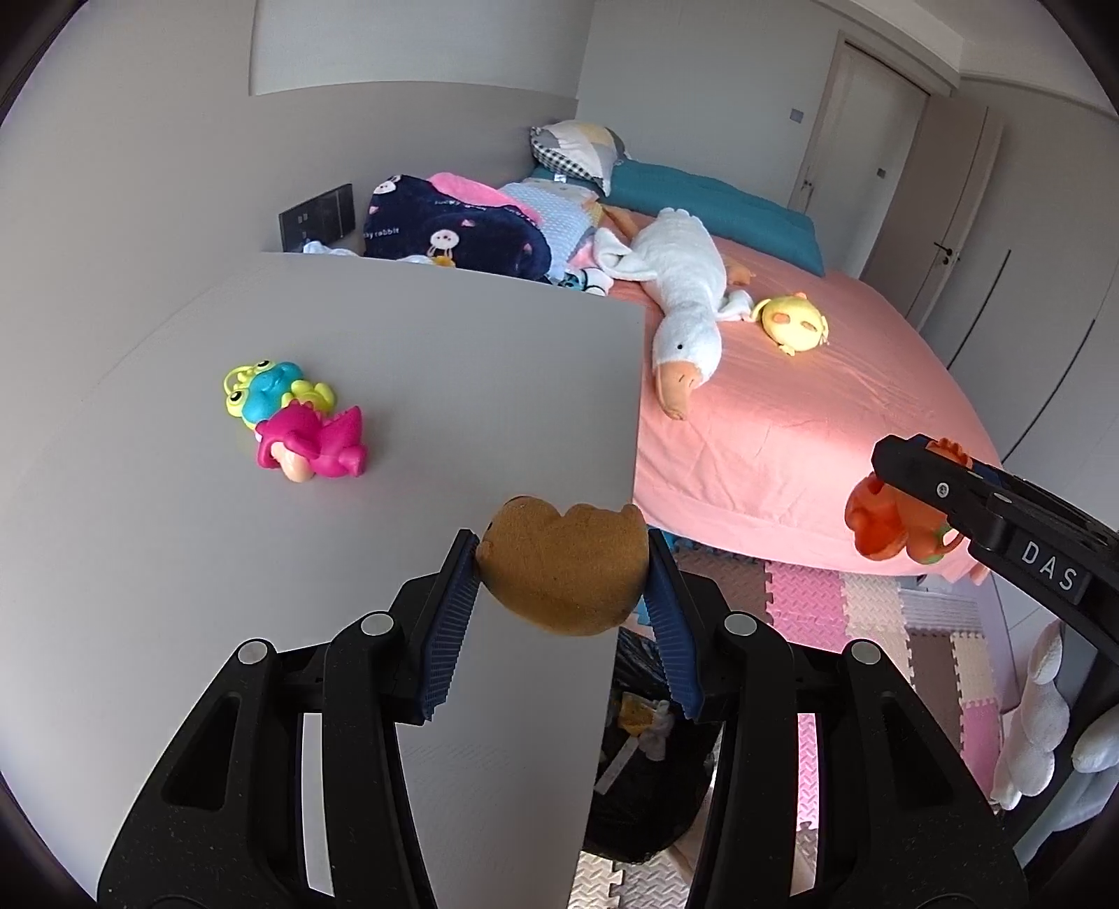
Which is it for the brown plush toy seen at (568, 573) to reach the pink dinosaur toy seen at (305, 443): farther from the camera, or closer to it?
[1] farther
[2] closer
[1]
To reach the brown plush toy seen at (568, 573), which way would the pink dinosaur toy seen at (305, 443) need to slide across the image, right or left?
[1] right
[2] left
[1]
